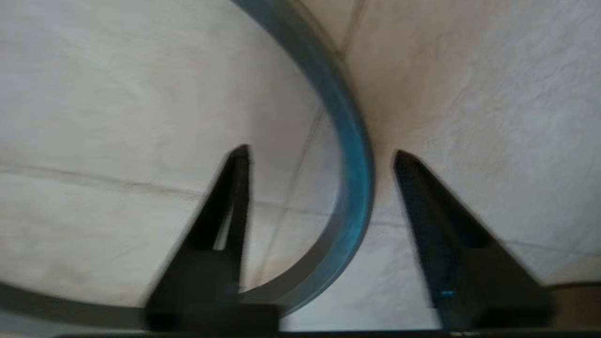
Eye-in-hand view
Q1. Estimate how far from the lens the spot at pixel <563, 207> is. Answer in inches. Reply in plain English.
A1. Along the camera's viewing axis, the spot at pixel <563, 207> is 7.5 inches out.

Q2. what depth is the spot at pixel <406, 313> at
Answer in inches. Reply in plain English.
A2. The depth of the spot at pixel <406, 313> is 10.7 inches.

Q3. Distance of the spot at pixel <357, 41> from the lens? Answer in inches. Reply in plain English.
A3. Looking through the camera, the spot at pixel <357, 41> is about 4.4 inches away.

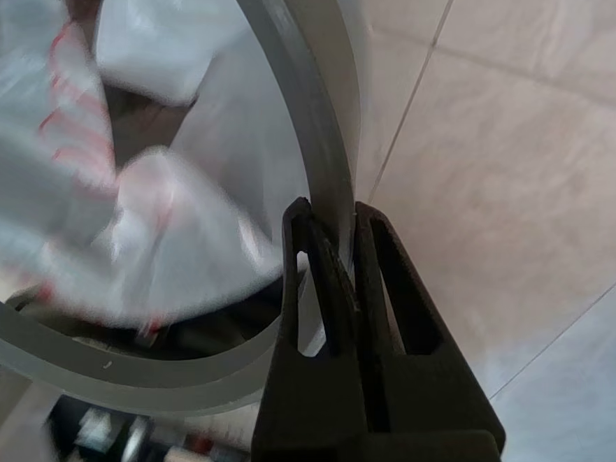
Q4. Estimate how far from the lens the spot at pixel <457, 163> is. Answer in inches. Reply in plain English.
A4. Along the camera's viewing axis, the spot at pixel <457, 163> is 18.1 inches out.

Q5. what depth is the spot at pixel <487, 371> at
Answer in inches. Reply in plain English.
A5. The depth of the spot at pixel <487, 371> is 26.1 inches.

Q6. Distance of the spot at pixel <480, 282> from the lens? Answer in inches. Reply in plain English.
A6. Looking through the camera, the spot at pixel <480, 282> is about 21.9 inches away.

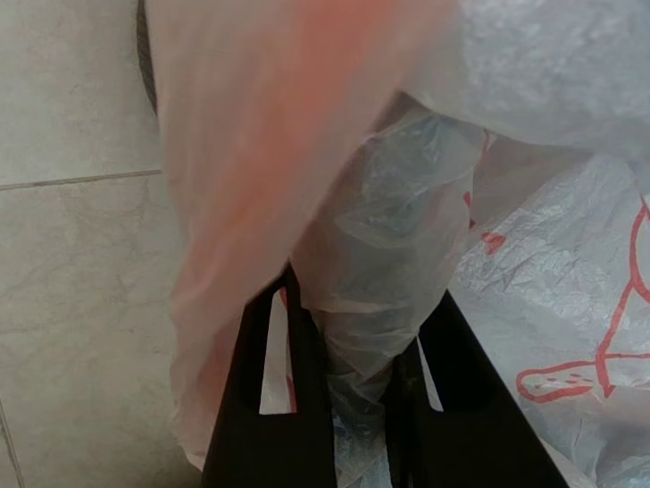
Q7. Estimate how far from the lens the spot at pixel <71, 405> is. Answer in inches. Reply in plain English.
A7. Along the camera's viewing axis, the spot at pixel <71, 405> is 16.2 inches out.

Q8. what depth is the spot at pixel <16, 136> at
Answer in inches. Reply in plain English.
A8. The depth of the spot at pixel <16, 136> is 12.9 inches.

Q9. Distance of the spot at pixel <25, 12> from the lens? Answer in inches. Reply in plain English.
A9. Looking through the camera, the spot at pixel <25, 12> is about 12.0 inches away.

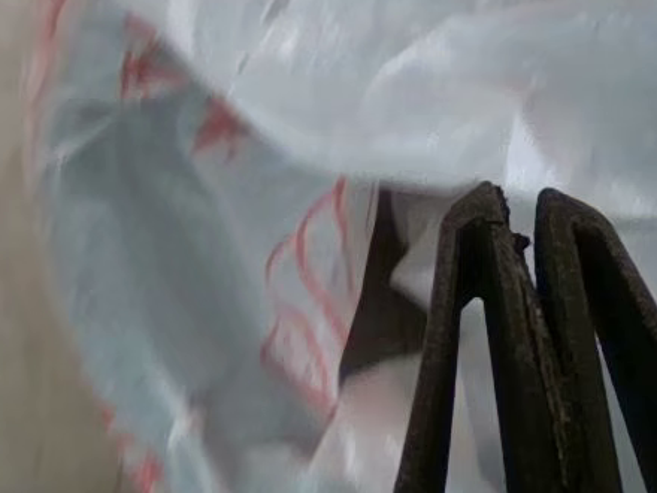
Q10. Estimate how far from the lens the spot at pixel <486, 153> is. Answer in inches. Reply in plain English.
A10. Along the camera's viewing axis, the spot at pixel <486, 153> is 8.3 inches out.

Q11. what depth is the spot at pixel <508, 99> at
Answer in inches. Reply in plain English.
A11. The depth of the spot at pixel <508, 99> is 8.2 inches.

Q12. Distance of the spot at pixel <159, 11> from the lens? Answer in inches. Reply in plain English.
A12. Looking through the camera, the spot at pixel <159, 11> is about 9.4 inches away.

